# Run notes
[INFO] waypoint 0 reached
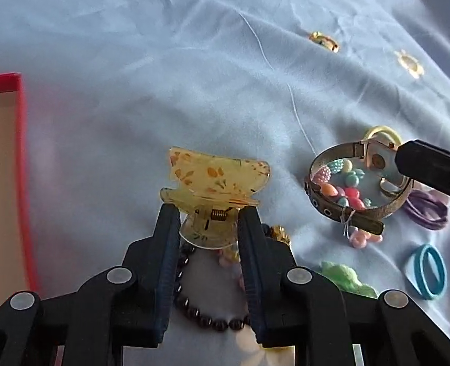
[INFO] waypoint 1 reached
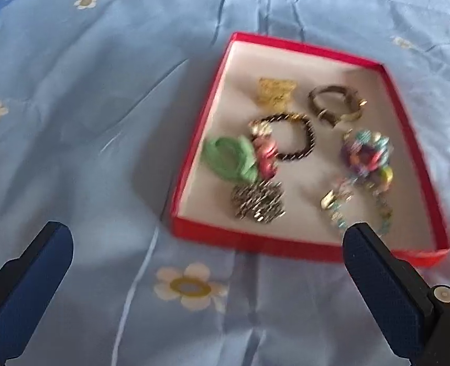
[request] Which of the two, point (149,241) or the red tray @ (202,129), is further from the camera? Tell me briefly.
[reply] The red tray @ (202,129) is deeper.
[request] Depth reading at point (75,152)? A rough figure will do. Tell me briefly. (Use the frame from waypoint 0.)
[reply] 17 cm, roughly.
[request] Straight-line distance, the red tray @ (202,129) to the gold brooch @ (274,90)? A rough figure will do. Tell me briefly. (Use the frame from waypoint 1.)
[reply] I'd say 10 cm.
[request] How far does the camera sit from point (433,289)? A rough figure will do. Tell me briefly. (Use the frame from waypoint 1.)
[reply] Approximately 7 cm.
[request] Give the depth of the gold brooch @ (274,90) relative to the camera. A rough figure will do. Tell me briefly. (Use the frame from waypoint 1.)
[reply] It's about 32 cm away.
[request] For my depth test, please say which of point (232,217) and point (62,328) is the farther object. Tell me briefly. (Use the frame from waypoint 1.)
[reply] Point (232,217), it's more distant.
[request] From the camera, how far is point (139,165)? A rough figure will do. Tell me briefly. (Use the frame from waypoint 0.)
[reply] 18 cm from the camera.
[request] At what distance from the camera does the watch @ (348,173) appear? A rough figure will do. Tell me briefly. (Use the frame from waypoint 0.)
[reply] 21 cm, roughly.
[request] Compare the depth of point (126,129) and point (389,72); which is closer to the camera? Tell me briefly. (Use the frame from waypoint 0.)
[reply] Point (126,129).
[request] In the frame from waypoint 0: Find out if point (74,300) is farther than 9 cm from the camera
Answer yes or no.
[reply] No
